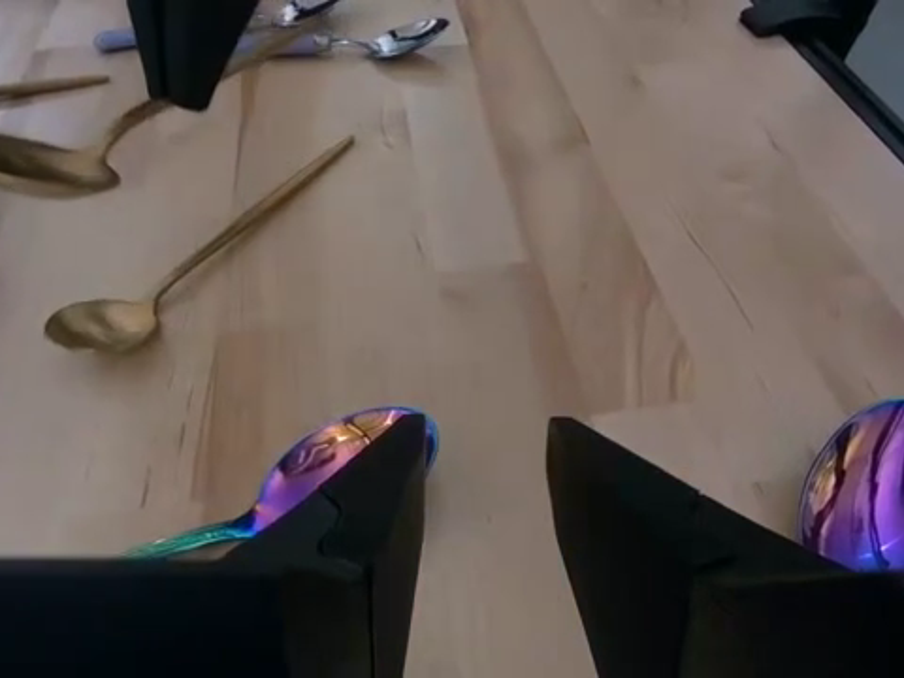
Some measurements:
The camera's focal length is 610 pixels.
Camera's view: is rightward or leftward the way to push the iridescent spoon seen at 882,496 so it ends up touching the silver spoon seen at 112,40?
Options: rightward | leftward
leftward
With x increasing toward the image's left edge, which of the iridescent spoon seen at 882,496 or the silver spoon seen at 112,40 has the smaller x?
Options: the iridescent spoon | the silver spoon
the iridescent spoon
